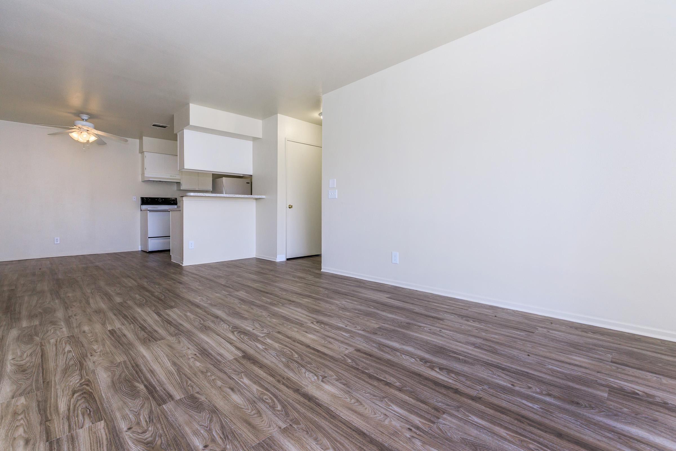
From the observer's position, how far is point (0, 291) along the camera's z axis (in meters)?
3.01

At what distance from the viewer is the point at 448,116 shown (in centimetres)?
277

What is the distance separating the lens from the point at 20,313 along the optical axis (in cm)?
235

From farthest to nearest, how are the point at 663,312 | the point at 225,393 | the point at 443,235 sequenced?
the point at 443,235
the point at 663,312
the point at 225,393

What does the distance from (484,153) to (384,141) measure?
1.06 meters

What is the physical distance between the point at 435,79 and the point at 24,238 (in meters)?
6.72

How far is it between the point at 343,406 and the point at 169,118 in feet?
16.8

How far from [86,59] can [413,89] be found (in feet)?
10.6

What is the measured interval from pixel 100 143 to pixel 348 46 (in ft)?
15.5

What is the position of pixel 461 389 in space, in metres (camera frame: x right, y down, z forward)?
(0.55, 0.72, 1.34)

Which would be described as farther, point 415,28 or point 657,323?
point 415,28

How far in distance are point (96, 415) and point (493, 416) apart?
1.52m

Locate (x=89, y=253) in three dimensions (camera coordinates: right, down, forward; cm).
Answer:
(-467, 53, 570)

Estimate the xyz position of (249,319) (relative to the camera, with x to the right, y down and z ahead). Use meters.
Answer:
(-0.65, 0.69, 2.21)

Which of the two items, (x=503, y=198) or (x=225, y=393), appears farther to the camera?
(x=503, y=198)

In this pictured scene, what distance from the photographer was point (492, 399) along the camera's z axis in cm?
127

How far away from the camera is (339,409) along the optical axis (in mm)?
1210

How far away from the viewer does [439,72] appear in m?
2.82

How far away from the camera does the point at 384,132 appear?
327 cm

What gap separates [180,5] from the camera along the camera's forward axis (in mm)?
2229

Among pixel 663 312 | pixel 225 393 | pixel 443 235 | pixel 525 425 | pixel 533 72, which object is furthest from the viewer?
pixel 443 235

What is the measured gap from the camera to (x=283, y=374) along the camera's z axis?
1468mm

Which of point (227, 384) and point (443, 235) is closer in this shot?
point (227, 384)
